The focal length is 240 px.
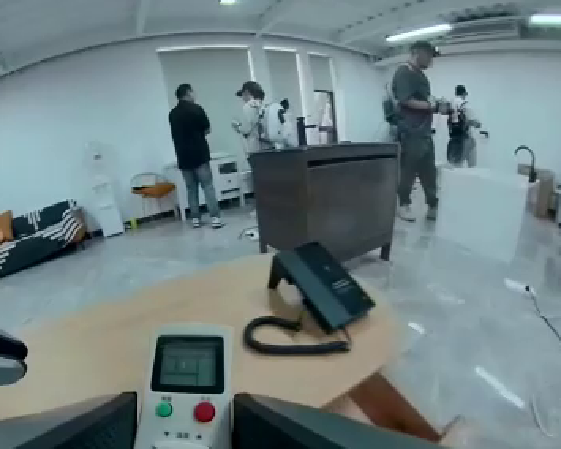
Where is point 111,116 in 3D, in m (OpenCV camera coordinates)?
(-2.128, -1.622, 2.680)

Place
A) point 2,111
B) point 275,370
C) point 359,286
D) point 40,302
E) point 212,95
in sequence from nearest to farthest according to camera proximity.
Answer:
point 275,370 → point 359,286 → point 40,302 → point 2,111 → point 212,95

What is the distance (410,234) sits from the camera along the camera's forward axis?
220.9 centimetres

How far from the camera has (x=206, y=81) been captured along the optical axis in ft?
11.492

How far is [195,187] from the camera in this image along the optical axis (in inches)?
102.92

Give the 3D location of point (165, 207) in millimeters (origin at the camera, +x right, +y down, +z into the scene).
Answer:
(-1680, -304, 3329)

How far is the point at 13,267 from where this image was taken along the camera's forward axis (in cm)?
164.9

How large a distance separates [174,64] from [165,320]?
13.124ft

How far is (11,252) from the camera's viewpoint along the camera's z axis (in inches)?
64.57

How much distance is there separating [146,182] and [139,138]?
0.645 metres

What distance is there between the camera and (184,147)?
2.380 metres

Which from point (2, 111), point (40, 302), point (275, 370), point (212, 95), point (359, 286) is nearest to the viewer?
point (275, 370)

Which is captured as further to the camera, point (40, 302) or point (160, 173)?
point (160, 173)

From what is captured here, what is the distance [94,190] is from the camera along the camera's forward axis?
8.183 ft

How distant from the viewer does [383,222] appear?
1579 mm

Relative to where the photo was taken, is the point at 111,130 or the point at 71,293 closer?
the point at 71,293

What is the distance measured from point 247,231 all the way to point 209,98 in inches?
97.82

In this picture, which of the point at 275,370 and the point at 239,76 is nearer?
the point at 275,370

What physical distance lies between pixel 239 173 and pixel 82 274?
2506 mm

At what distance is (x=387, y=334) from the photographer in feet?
1.347

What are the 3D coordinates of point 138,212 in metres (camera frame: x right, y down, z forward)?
(-2.019, -0.249, 3.095)

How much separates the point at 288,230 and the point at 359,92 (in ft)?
14.824

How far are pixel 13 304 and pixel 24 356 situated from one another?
221.2cm
